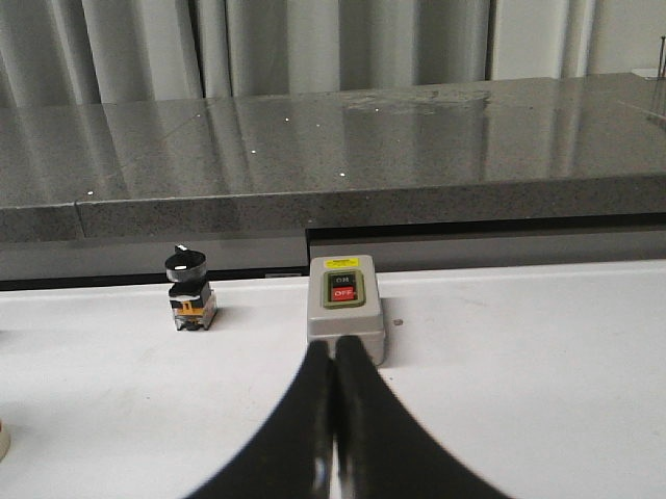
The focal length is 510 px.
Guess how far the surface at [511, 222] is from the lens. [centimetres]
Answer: 51.9 centimeters
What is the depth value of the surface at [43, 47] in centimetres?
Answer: 107.4 centimeters
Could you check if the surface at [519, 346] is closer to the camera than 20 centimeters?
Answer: no
